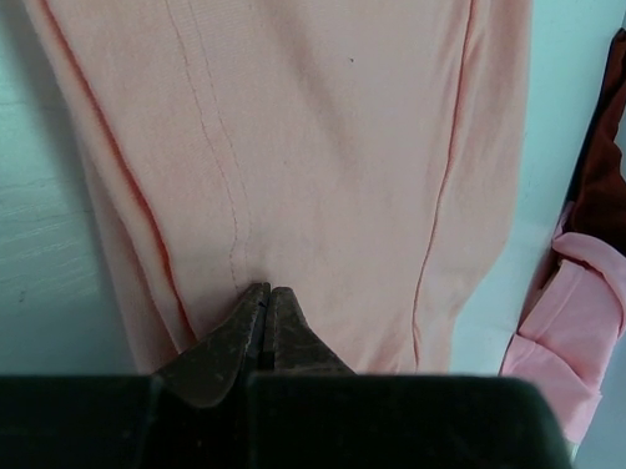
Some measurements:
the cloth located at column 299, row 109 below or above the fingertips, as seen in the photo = above
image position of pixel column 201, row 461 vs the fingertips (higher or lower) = lower
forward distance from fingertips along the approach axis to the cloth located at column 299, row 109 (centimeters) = 3.2
